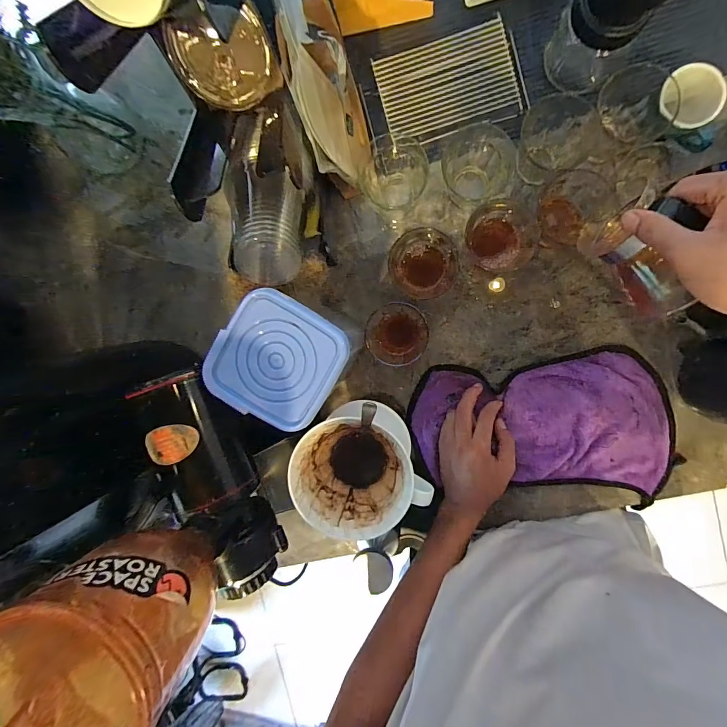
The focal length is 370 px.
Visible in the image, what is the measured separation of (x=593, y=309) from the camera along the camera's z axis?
451 mm

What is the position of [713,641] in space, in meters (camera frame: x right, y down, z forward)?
(0.228, 0.179, 0.234)

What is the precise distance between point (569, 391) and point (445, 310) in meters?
0.192

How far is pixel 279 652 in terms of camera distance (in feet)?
5.399

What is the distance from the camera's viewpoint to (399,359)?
447 mm

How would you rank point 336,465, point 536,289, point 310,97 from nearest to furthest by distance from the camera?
point 310,97 < point 536,289 < point 336,465

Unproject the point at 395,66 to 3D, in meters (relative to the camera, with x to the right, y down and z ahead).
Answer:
(0.038, -0.345, 0.408)

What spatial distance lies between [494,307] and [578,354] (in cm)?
12.3

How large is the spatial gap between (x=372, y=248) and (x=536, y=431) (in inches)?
12.86

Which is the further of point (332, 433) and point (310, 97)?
point (310, 97)

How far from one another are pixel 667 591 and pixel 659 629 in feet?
0.192

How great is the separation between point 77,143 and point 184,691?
73.58 inches

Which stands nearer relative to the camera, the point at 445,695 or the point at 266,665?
the point at 445,695

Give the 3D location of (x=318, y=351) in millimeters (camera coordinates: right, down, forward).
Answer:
(-38, -12, 326)

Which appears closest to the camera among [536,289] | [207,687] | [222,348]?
[222,348]

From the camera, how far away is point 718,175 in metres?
0.227

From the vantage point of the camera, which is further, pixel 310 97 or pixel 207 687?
pixel 207 687

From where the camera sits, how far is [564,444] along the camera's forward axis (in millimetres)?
474

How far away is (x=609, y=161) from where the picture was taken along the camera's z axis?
1.388 feet

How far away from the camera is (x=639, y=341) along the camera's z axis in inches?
17.59

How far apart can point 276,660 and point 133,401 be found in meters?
1.551

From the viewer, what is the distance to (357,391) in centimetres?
51.5

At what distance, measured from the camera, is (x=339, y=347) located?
325 mm
